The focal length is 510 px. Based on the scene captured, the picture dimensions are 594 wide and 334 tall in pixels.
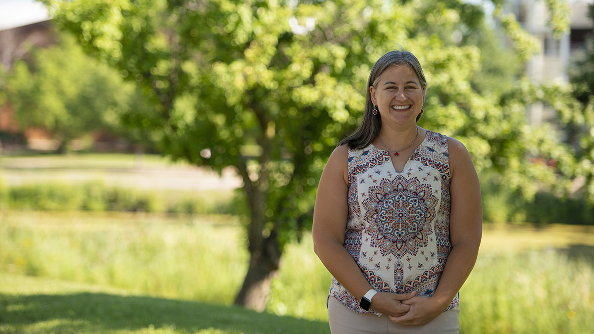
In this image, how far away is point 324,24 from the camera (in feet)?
23.8

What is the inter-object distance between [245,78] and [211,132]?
1.27 metres

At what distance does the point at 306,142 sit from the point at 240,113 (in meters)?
1.13

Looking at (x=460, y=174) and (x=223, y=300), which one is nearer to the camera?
(x=460, y=174)

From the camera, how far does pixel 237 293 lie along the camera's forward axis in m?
8.02

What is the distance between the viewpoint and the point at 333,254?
2.00m

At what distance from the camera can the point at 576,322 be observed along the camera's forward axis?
21.9 ft

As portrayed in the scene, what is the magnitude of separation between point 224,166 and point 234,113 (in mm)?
819

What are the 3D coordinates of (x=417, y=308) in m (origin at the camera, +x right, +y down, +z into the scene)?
(0.45, 0.53, 1.88)

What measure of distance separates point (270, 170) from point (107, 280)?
4059 millimetres

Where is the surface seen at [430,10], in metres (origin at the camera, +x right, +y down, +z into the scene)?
(2.02, -2.35, 7.61)

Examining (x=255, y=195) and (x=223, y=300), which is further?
(x=223, y=300)

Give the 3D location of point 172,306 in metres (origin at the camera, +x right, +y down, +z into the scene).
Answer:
(-1.47, 1.65, 5.98)

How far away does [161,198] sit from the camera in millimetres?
19500

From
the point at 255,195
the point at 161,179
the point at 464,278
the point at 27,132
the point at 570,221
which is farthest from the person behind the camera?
the point at 27,132

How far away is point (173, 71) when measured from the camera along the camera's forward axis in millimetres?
7402

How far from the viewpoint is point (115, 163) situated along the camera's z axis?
42875 mm

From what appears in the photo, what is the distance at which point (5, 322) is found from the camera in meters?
4.82

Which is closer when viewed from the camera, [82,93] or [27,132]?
[82,93]

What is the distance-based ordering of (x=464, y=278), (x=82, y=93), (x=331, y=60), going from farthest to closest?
(x=82, y=93) → (x=331, y=60) → (x=464, y=278)

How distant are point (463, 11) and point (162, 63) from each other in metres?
4.55

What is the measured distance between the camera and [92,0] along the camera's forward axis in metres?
5.76

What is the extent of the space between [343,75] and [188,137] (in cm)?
225
